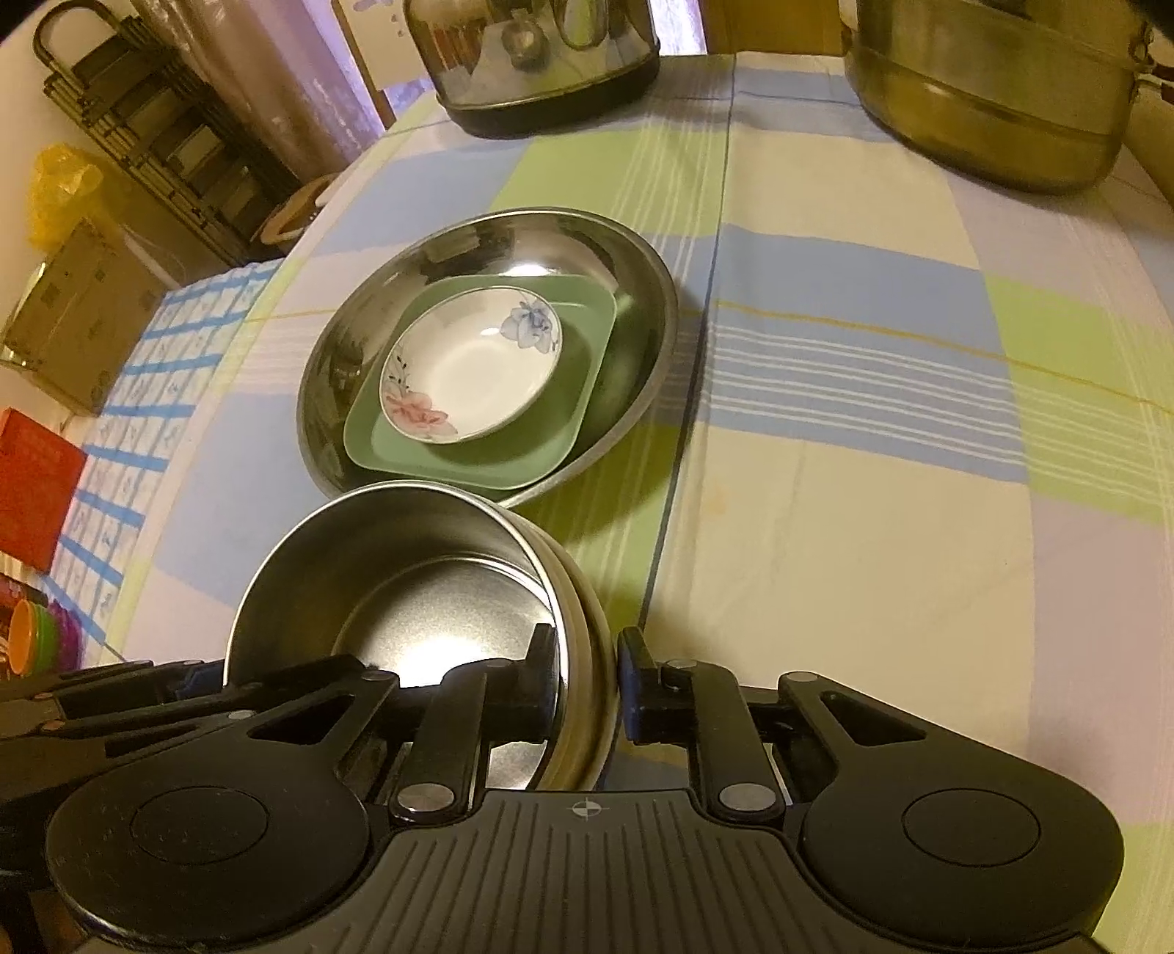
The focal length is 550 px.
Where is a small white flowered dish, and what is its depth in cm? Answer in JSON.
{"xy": [478, 356], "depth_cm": 29.5}
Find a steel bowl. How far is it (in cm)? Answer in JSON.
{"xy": [519, 240], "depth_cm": 30.3}
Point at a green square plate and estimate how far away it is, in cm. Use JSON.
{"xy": [527, 448], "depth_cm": 26.3}
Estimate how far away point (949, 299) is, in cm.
24.3
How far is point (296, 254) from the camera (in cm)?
42.7
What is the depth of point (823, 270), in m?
0.27
